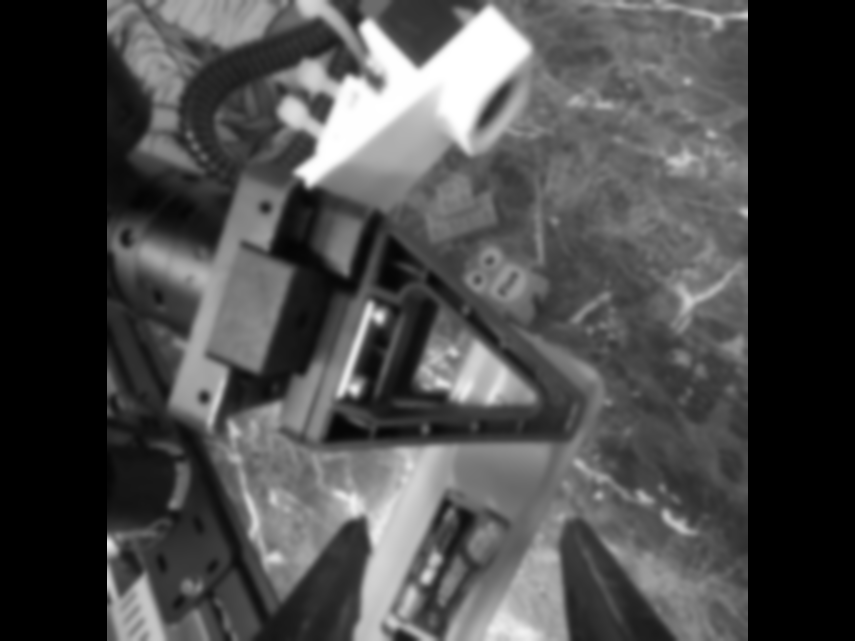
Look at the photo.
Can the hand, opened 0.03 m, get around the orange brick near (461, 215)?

no

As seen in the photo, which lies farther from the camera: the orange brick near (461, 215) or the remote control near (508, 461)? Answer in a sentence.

That's the orange brick.

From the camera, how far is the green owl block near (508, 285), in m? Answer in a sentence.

Its depth is about 0.293 m.

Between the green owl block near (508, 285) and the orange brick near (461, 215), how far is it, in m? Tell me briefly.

~0.085 m

